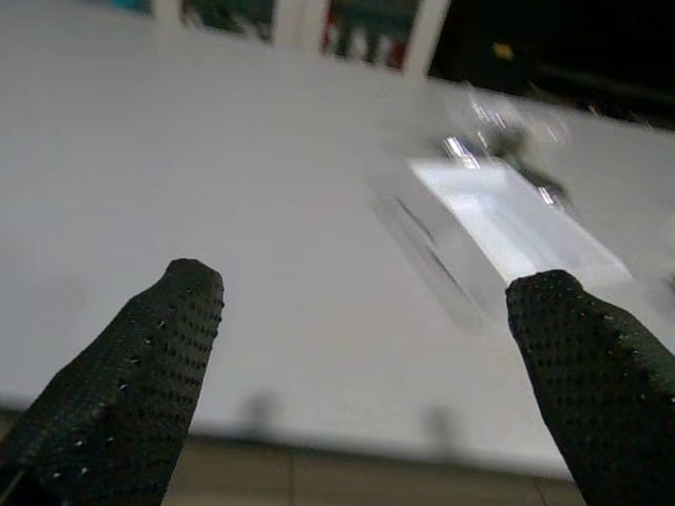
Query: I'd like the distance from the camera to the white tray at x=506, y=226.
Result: 34.5 centimeters
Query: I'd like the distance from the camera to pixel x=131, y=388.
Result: 6.1 centimeters
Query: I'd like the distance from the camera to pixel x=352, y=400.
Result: 18.7 centimeters
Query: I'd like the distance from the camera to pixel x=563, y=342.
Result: 8.2 centimeters
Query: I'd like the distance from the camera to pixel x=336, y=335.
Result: 21.5 centimeters
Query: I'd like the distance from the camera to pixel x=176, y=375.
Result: 7.6 centimeters
